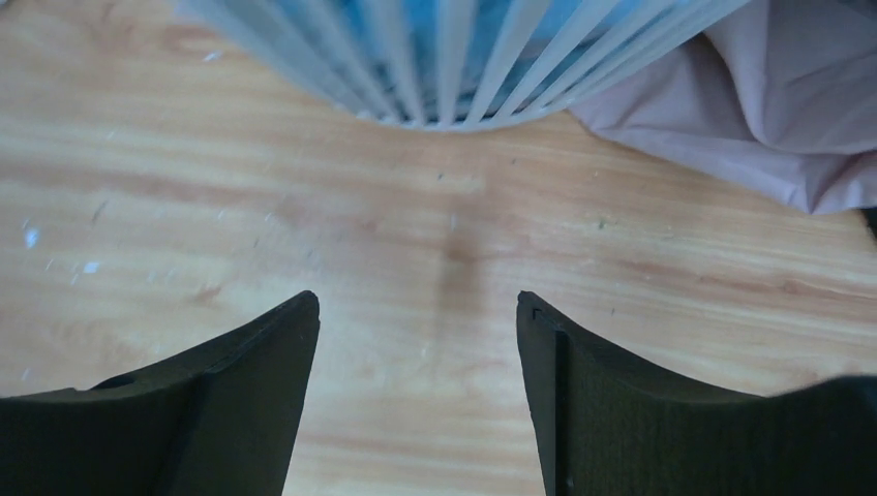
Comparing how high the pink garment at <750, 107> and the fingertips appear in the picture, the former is higher.
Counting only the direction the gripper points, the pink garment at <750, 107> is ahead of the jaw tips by 103 mm.
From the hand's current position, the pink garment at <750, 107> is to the right.
